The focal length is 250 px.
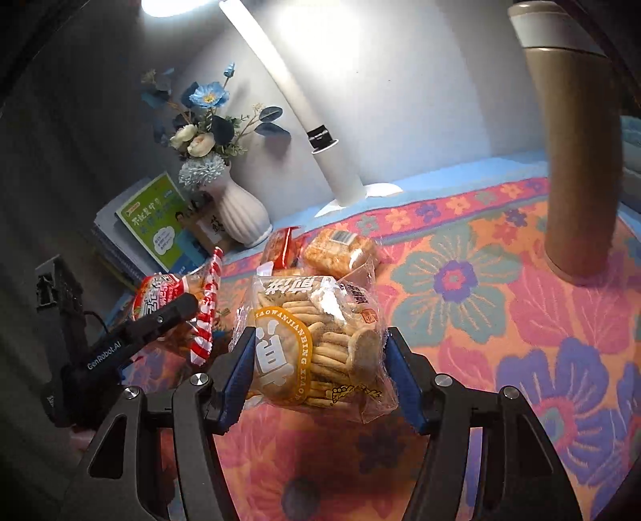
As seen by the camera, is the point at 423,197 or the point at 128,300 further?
the point at 128,300

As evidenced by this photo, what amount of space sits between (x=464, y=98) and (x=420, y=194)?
199 millimetres

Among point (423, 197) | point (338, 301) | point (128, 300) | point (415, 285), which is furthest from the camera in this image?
point (128, 300)

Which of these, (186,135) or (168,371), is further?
(186,135)

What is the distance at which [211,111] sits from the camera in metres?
0.329

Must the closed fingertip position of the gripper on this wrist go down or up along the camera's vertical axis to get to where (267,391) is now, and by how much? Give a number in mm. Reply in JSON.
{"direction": "down", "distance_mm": 18}

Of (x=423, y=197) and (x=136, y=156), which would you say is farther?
(x=136, y=156)

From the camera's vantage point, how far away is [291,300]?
117mm

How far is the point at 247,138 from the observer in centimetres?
41.2

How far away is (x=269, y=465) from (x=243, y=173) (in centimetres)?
51.2

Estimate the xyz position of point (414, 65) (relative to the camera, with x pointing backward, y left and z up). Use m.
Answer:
(-0.257, -0.145, 0.305)

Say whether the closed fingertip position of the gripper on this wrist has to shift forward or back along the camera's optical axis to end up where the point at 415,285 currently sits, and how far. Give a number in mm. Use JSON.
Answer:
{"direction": "forward", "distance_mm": 82}

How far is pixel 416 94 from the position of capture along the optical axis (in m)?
0.291

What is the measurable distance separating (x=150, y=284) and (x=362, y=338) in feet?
0.634

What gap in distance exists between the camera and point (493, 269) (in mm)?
172

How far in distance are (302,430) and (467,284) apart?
176 mm

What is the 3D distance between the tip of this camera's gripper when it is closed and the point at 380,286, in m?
0.121

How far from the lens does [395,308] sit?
8.08 inches

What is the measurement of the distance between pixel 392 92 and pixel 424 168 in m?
0.142

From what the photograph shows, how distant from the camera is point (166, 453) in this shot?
0.591 ft

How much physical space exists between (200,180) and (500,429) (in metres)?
0.472

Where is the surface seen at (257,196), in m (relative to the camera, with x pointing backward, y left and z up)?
(-0.521, 0.134, 0.158)

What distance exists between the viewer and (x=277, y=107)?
1.084 feet

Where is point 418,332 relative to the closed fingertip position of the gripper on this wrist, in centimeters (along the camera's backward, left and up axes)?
(-4.7, -7.7, -1.4)

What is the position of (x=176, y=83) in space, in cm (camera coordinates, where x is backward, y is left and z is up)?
(-33.8, 29.5, 38.1)

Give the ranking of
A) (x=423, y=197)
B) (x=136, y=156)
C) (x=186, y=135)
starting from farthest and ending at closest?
(x=136, y=156) → (x=186, y=135) → (x=423, y=197)

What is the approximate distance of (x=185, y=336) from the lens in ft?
0.563
